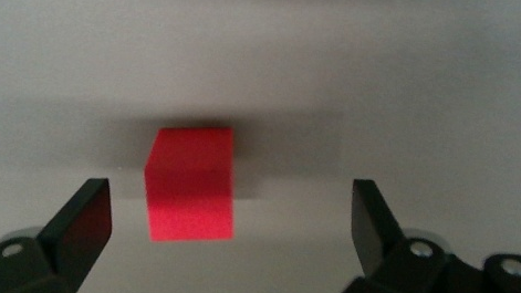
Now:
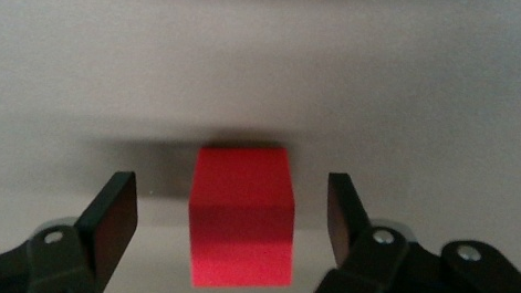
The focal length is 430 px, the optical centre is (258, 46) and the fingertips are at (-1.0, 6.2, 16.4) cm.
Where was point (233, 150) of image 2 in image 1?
[190, 131]
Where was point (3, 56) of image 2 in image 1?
out of view
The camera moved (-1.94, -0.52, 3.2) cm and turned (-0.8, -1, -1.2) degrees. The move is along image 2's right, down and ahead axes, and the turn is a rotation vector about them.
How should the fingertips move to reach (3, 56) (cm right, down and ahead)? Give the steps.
Same point in image 1: out of view, so can't triangulate
Depth by eye ≈ 14.8 cm
Right of the camera = (x - centre x) × depth / focal length = (3 - 258) × 14.8 / 430 = -8.8 cm
Down from the camera = (y - centre y) × depth / focal length = (56 - 46) × 14.8 / 430 = 0.3 cm
Offset = (right, down, depth) - fingertips = (-8.8, 0.3, 14.8) - (-1.0, 6.2, 16.4) = (-7.8, -5.9, -1.6) cm
Between the fingers? no
